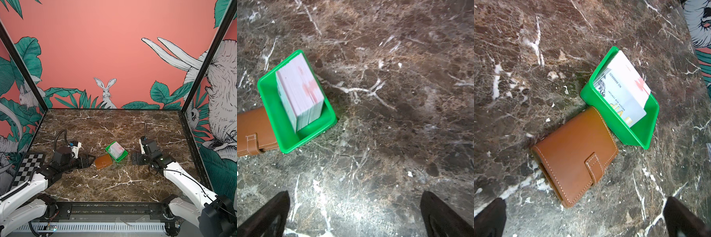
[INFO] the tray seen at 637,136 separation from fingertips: 18 centimetres.
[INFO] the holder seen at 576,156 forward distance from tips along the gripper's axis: 9 centimetres.
